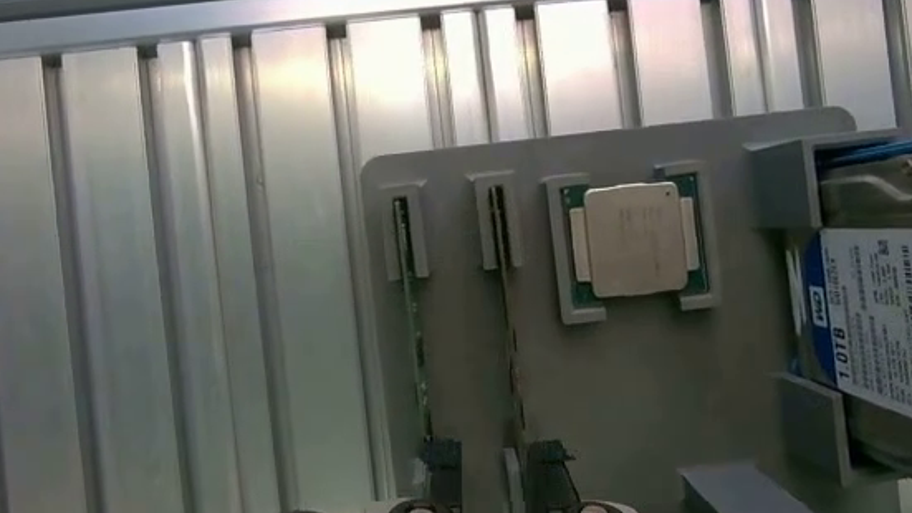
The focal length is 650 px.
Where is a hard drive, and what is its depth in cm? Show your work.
Pixel: (899, 260)
Edges: (892, 144), (892, 467)
Span in pixels = 467 - 144 = 323 px
Physical span ≈ 10.6 cm
Distance = focal length × physical span / span in pixels = 650 × 10.6 / 323 = 21.3 cm
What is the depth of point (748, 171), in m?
0.269
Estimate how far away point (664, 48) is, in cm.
27.7
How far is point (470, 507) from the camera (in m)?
0.261
